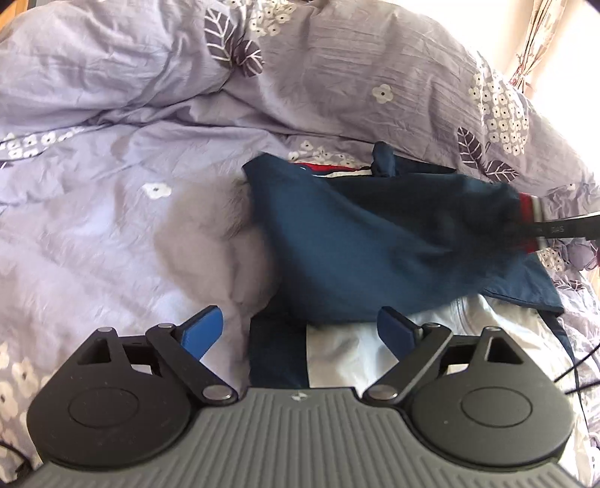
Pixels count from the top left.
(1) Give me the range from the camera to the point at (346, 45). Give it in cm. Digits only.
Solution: 35.0
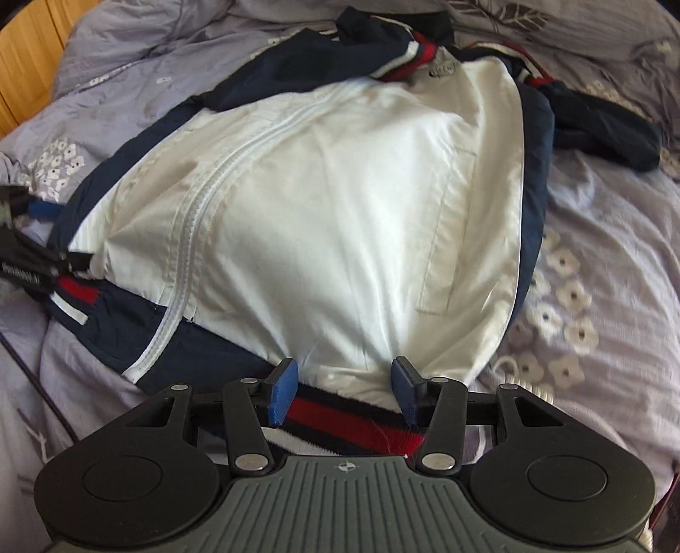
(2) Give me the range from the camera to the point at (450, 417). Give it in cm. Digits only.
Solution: 7.3
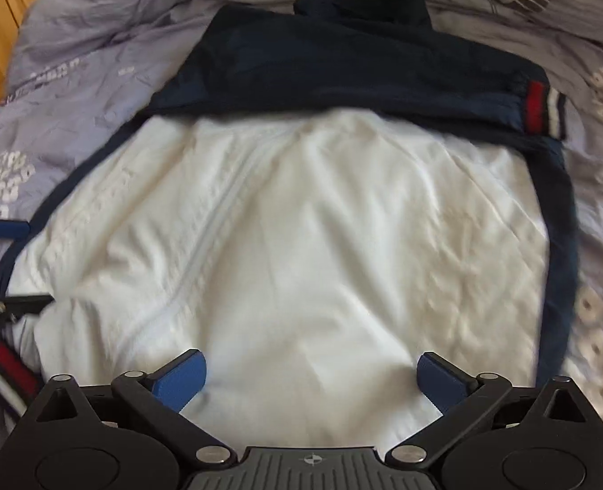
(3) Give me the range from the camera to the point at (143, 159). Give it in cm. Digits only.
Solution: 26.3
